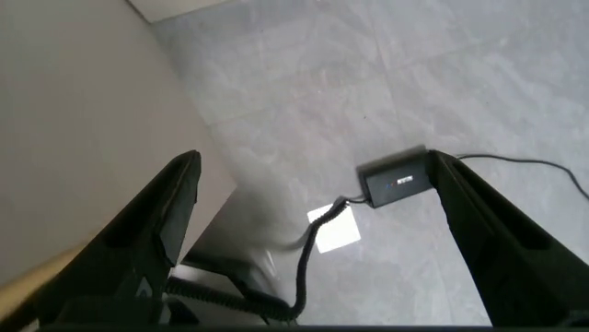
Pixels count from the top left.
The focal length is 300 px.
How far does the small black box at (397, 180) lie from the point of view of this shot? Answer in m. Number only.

0.805

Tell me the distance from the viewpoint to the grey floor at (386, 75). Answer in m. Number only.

0.822

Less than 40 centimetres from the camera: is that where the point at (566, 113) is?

No.

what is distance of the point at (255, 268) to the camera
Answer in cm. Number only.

84.2

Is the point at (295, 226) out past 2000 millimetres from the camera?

No.

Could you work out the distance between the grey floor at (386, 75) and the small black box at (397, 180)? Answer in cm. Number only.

28.6

